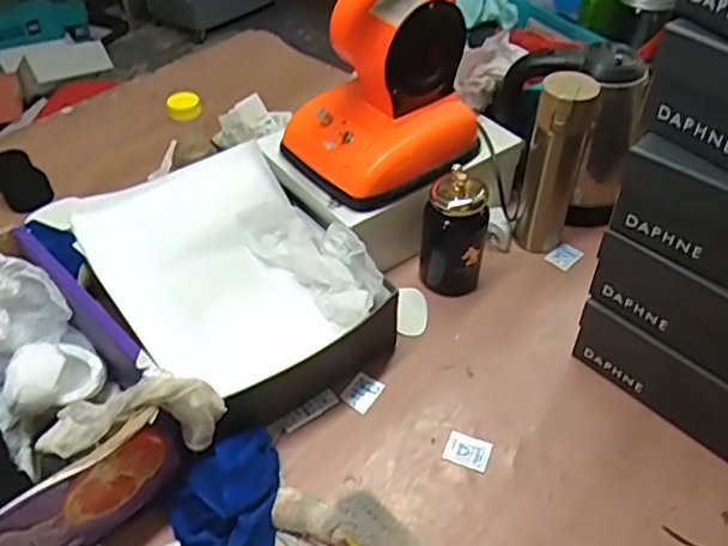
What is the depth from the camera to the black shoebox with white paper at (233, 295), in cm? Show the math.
Edge pixels: (175, 170), (313, 397)
Physical size across the view: about 31.4 cm
Size in pixels = sqrt((313 - 175)^2 + (397 - 170)^2) = 266 px
Focal length: about 680 px
Depth = focal length * physical size / size in pixels = 680 * 31.4 / 266 = 80.3 cm
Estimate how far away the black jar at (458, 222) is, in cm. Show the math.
Edge pixels: (461, 165), (440, 294)
Physical size across the view: about 15.9 cm
Size in pixels = sqrt((461 - 440)^2 + (294 - 165)^2) = 131 px
Depth = focal length * physical size / size in pixels = 680 * 15.9 / 131 = 82.5 cm
